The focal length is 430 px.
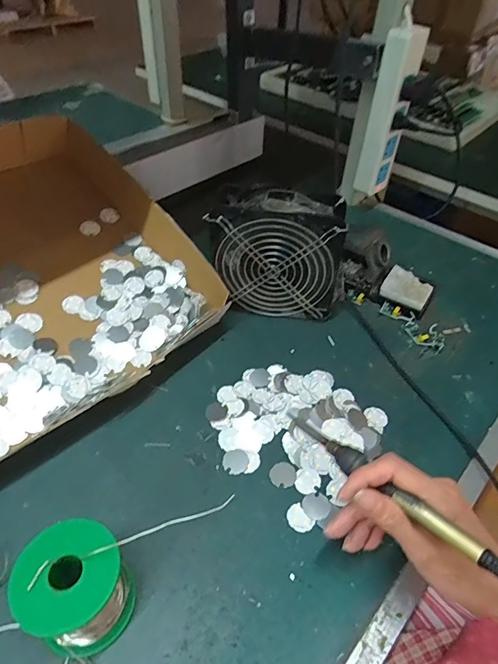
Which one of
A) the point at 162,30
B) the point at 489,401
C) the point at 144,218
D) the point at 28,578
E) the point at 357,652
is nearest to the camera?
the point at 28,578

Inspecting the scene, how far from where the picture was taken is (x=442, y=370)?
0.51 meters

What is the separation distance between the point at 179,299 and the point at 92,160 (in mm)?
230

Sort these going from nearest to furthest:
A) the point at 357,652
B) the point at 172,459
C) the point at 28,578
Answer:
the point at 28,578 < the point at 357,652 < the point at 172,459

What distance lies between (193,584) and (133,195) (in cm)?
45.6

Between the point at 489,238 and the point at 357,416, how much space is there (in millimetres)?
685

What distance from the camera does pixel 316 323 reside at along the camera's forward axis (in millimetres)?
541

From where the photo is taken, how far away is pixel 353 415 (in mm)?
450

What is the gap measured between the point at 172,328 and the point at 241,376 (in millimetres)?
105

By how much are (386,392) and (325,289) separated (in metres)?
0.14

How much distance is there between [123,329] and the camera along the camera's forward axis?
1.656 ft

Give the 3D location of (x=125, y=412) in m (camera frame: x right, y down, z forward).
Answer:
(-0.131, 0.084, 0.452)

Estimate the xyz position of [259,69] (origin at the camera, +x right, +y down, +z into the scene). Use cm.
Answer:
(2.6, -65.4, 107.0)

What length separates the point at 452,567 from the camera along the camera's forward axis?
11.15 inches

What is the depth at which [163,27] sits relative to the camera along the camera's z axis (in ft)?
2.73

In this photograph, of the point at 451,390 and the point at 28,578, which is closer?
the point at 28,578

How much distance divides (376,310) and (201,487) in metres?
0.32

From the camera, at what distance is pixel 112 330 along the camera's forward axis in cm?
50.1

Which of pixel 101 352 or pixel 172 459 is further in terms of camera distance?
pixel 101 352

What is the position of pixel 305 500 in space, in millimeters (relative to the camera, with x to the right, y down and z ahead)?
(52, 155, 392)

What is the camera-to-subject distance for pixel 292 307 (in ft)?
1.77

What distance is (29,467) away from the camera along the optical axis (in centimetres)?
40.7
